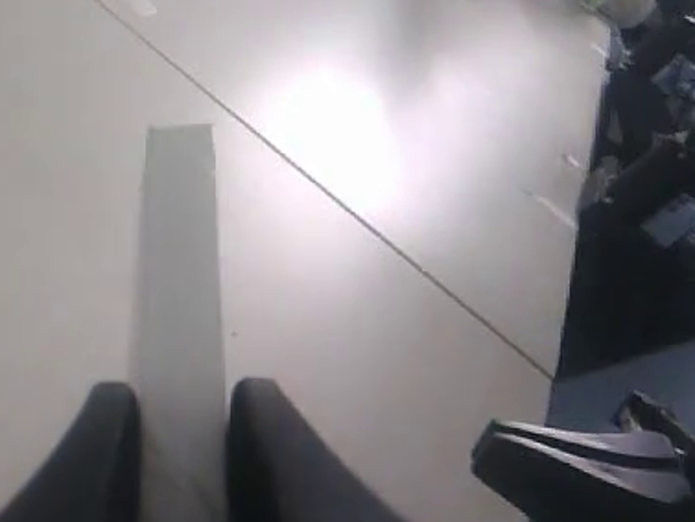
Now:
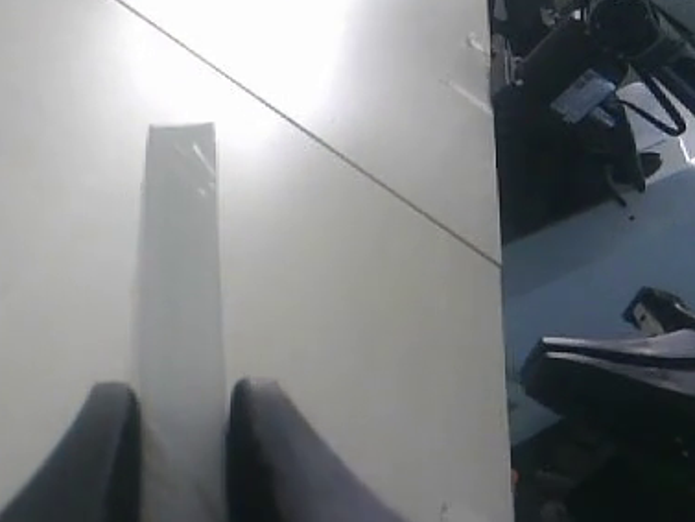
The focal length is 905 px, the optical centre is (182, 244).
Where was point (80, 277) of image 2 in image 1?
[104, 325]
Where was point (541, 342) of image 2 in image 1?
[496, 421]
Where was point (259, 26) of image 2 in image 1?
[336, 121]
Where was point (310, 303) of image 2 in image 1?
[334, 383]
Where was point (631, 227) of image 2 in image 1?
out of view
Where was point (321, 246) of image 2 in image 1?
[358, 331]
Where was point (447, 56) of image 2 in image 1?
[537, 168]
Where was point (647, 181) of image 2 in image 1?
out of view
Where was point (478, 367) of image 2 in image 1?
hidden
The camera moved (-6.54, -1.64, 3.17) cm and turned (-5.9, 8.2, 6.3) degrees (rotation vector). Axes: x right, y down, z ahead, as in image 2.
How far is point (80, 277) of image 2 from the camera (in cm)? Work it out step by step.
In image 1: (104, 325)
Lens distortion: small
Corrected for the turn = (104, 325) rotated by (5.9, -8.2, -6.3) degrees = (-24, 248)
Disparity in x = -24 - 80 = -104 px
Pixels from centre = -24 - 182 = -206 px
Depth = (focal length * move right - pixels from centre * move ahead) / disparity = (905 * (-6.54) - (-206) * 3.17) / (-104) = (-5918.7 - (-653.02)) / (-104) = -5265.68 / (-104) = 50.6 cm
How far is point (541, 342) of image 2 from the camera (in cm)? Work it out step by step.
In image 1: (496, 421)
Lens distortion: small
Corrected for the turn = (496, 421) rotated by (5.9, -8.2, -6.3) degrees = (365, 294)
Disparity in x = 365 - 541 = -176 px
Pixels from centre = 365 - 182 = 183 px
Depth = (focal length * move right - pixels from centre * move ahead) / disparity = (905 * (-6.54) - 183 * 3.17) / (-176) = (-5918.7 - 580.11) / (-176) = -6498.81 / (-176) = 36.9 cm
